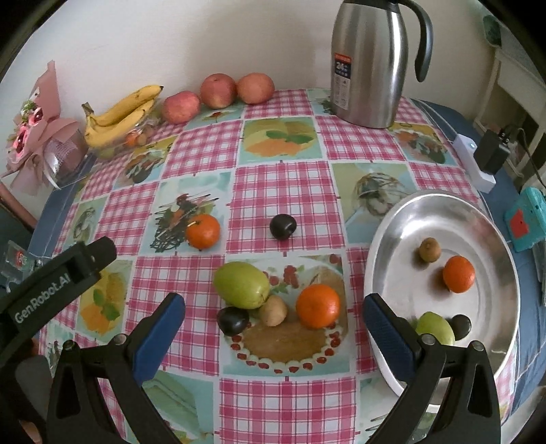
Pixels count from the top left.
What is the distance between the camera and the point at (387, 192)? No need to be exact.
23 centimetres
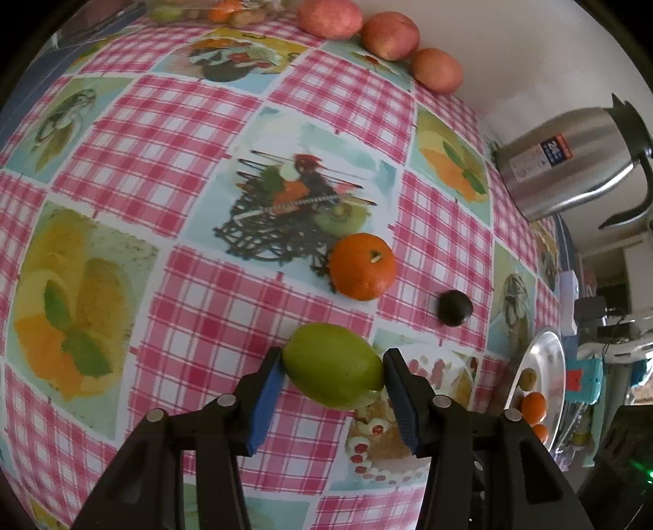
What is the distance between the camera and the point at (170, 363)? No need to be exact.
10 centimetres
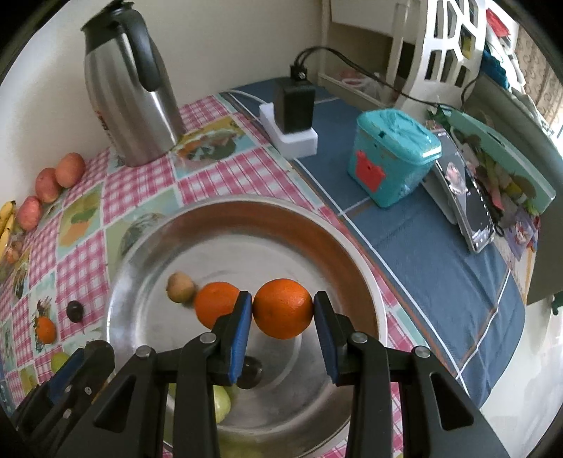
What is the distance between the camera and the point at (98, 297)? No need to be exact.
18 centimetres
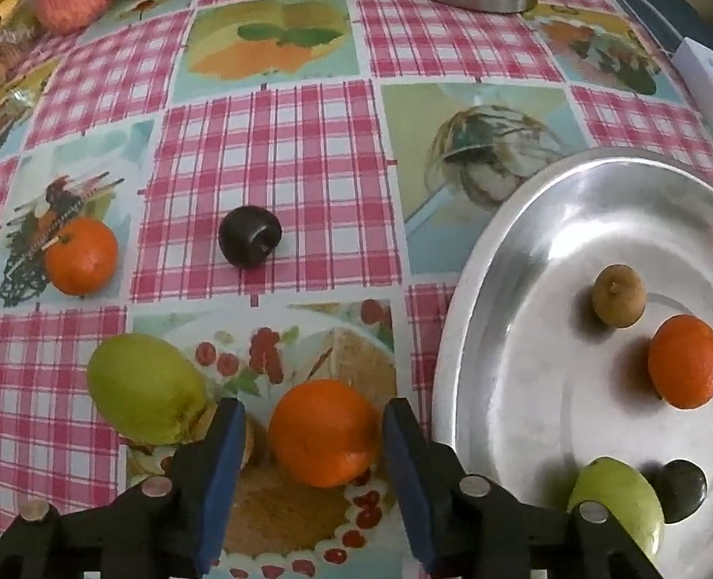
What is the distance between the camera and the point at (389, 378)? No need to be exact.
16 centimetres
